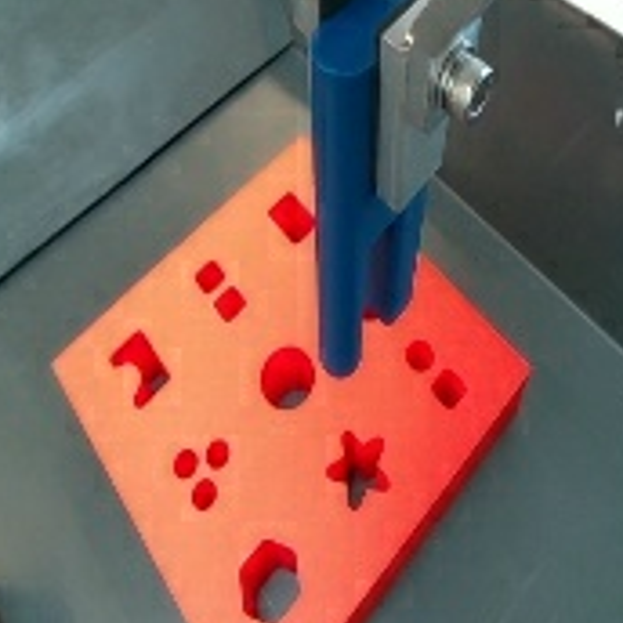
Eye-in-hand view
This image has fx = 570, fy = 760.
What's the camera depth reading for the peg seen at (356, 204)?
142 mm
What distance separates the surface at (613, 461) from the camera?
380 mm
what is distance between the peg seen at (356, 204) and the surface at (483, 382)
247 mm
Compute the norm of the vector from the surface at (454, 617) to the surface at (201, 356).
205 mm
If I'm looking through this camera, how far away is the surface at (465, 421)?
351 mm
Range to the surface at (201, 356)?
389 mm
